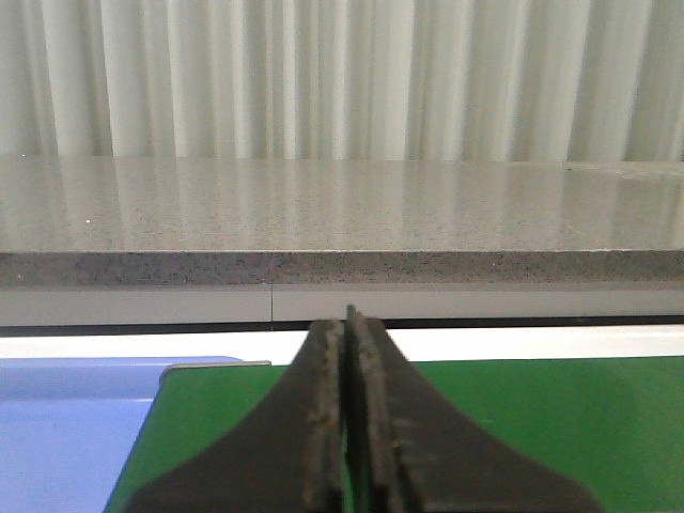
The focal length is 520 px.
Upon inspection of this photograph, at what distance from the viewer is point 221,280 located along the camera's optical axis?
0.56 meters

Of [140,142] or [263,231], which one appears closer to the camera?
[263,231]

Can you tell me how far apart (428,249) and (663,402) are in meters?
0.27

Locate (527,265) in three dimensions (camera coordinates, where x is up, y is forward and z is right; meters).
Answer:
(-0.037, 0.590, 0.207)

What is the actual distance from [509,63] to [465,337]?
2.213 ft

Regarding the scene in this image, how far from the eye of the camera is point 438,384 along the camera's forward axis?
37.6cm

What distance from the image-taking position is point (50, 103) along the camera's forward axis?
105.9 cm

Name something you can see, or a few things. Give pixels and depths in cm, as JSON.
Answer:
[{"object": "blue tray", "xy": [64, 429], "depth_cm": 41.4}]

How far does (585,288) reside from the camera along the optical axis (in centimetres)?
60.5

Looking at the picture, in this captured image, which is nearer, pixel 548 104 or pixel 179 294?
pixel 179 294

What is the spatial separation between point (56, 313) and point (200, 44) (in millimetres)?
650

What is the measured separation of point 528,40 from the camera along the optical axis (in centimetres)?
104.3

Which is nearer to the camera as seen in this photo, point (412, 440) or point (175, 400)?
point (412, 440)

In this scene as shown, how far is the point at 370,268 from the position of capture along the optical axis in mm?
571

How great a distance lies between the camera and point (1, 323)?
22.09 inches

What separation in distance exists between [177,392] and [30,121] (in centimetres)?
94.2

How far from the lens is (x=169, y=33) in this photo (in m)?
1.01

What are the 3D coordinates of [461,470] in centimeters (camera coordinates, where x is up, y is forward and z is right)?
(-2.8, 6.3, 1.4)
